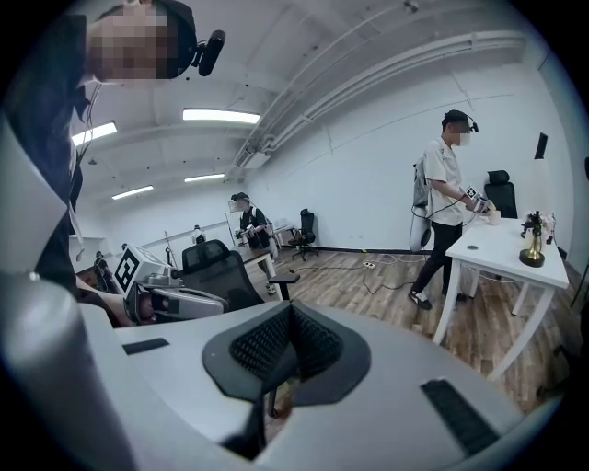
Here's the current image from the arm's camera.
The spot at pixel column 351, row 234 sits 2.73 meters from the camera.
The spot at pixel column 350, row 127 sits 2.07 meters from the camera.
The spot at pixel column 329, row 137 sits 2.45 meters from the camera.
The spot at pixel column 279, row 137 sits 2.74 meters from the camera.
